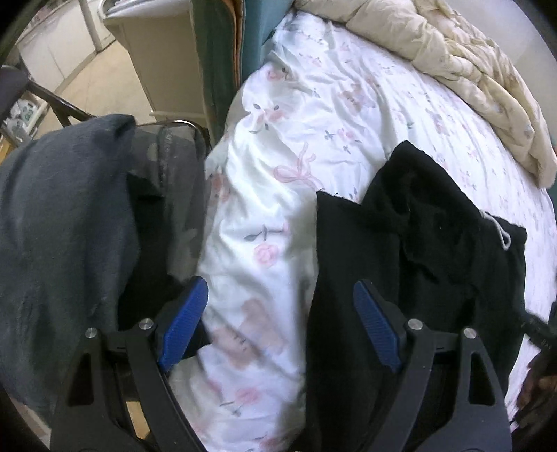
The flowered sheet near (278, 173) appears at a camera distance of one hundred eighty-eight millimetres.
From the viewpoint of this photo, point (238, 365) is one hundred forty-one millimetres away.
The scene depth at point (238, 365) is one hundred forty-one millimetres.
